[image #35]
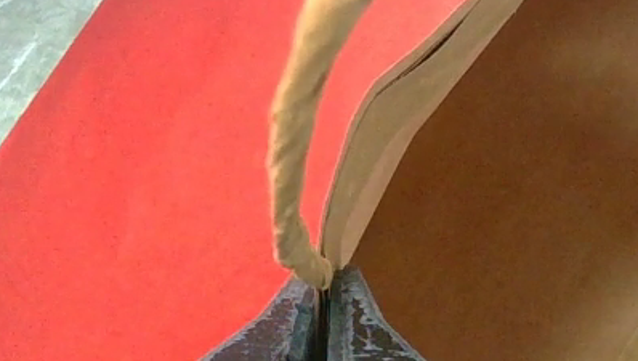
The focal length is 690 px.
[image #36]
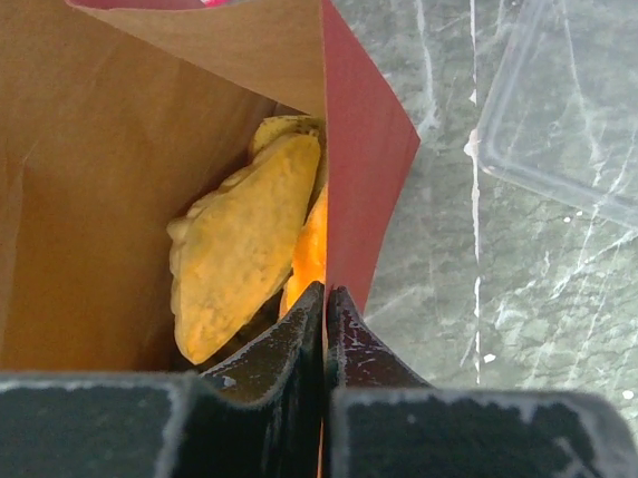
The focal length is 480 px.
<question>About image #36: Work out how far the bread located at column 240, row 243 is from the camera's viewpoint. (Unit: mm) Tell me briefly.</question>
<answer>The depth is 283 mm.</answer>
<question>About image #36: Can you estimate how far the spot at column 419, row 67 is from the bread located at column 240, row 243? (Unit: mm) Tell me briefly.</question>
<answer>195 mm or so.</answer>
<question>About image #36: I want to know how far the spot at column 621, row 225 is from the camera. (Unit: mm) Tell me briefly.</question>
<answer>Depth: 352 mm.</answer>
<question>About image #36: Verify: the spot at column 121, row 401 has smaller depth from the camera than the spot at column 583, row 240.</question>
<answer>yes</answer>
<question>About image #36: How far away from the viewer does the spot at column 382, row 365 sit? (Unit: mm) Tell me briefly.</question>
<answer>About 84 mm.</answer>
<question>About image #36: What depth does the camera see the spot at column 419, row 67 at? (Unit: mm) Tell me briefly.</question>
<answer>I'd estimate 358 mm.</answer>
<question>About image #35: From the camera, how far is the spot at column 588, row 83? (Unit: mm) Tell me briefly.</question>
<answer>About 238 mm from the camera.</answer>
